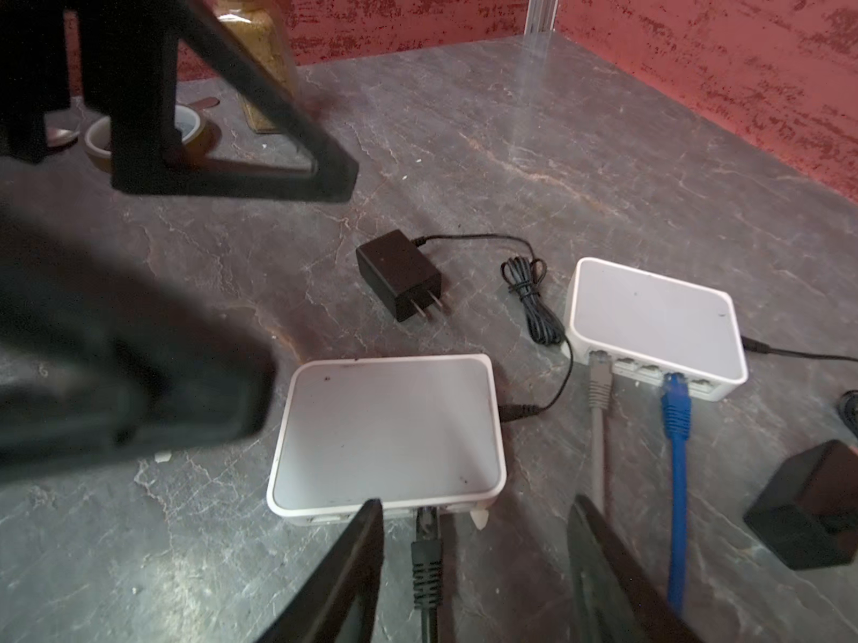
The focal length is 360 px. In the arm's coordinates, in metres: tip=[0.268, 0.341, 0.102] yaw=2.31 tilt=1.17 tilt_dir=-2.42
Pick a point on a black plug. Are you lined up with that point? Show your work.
Black plug: at (426, 534)
Where the gripper would land, going straight down: (457, 569)
Gap right in the picture ≈ -0.013 m
Gap up in the picture ≈ 0.009 m
Picture right, in the arm's axes = (cos(yaw), sin(yaw)) = (cos(2.31), sin(2.31)) = (-0.674, 0.739)
Picture up, in the arm's axes = (-sin(yaw), cos(yaw)) = (-0.739, -0.674)
Move = gap right × picture right + gap up × picture up = -0.013 × (-0.674, 0.739) + 0.009 × (-0.739, -0.674) = (0.002, -0.016) m
Target = tip + move = (0.268, 0.341) + (0.002, -0.016) = (0.270, 0.325) m
Distance to move = √(0.002² + (-0.016)²) = 0.016 m
Lined up (within 0.02 m)? 0.016 < 0.02, so yes
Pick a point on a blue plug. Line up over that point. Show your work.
Blue plug: at (677, 400)
Where the gripper would land, going straight down: (457, 569)
Gap right in the picture ≈ 0.121 m
Gap up in the picture ≈ 0.072 m
Picture right, in the arm's axes = (cos(yaw), sin(yaw)) = (cos(2.31), sin(2.31)) = (-0.674, 0.739)
Picture up, in the arm's axes = (-sin(yaw), cos(yaw)) = (-0.739, -0.674)
Move = gap right × picture right + gap up × picture up = 0.121 × (-0.674, 0.739) + 0.072 × (-0.739, -0.674) = (-0.135, 0.041) m
Target = tip + move = (0.268, 0.341) + (-0.135, 0.041) = (0.133, 0.382) m
Distance to move = √((-0.135)² + 0.041²) = 0.141 m
Lined up already (within 0.02 m)? 0.141 ≥ 0.02, so no
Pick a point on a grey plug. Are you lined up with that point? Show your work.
Grey plug: at (598, 379)
Where the gripper would land, going straight down: (457, 569)
Gap right in the picture ≈ 0.078 m
Gap up in the picture ≈ 0.082 m
Picture right, in the arm's axes = (cos(yaw), sin(yaw)) = (cos(2.31), sin(2.31)) = (-0.674, 0.739)
Picture up, in the arm's axes = (-sin(yaw), cos(yaw)) = (-0.739, -0.674)
Move = gap right × picture right + gap up × picture up = 0.078 × (-0.674, 0.739) + 0.082 × (-0.739, -0.674) = (-0.113, 0.002) m
Target = tip + move = (0.268, 0.341) + (-0.113, 0.002) = (0.155, 0.343) m
Distance to move = √((-0.113)² + 0.002²) = 0.113 m
Lined up (within 0.02 m)? 0.113 ≥ 0.02, so no
